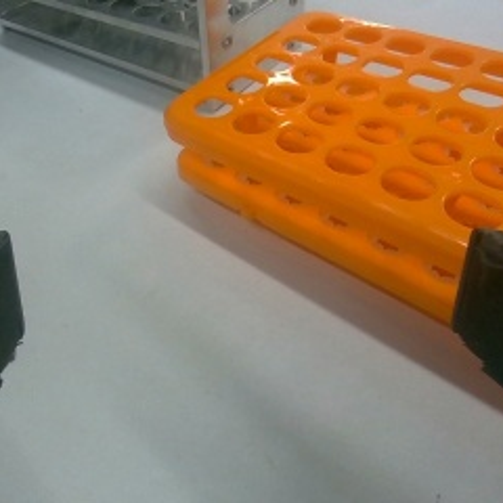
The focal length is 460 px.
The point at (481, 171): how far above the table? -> Approximately 0.047 metres.
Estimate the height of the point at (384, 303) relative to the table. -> Approximately 0.000 metres.
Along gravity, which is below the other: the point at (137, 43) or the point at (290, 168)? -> The point at (137, 43).
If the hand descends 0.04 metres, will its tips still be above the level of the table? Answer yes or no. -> Yes.
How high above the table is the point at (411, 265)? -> Approximately 0.027 metres.
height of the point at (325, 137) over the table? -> Approximately 0.049 metres.
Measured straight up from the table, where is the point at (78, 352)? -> Approximately 0.000 metres.
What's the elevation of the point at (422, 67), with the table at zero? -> Approximately 0.050 metres.
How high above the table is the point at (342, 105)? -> Approximately 0.049 metres.
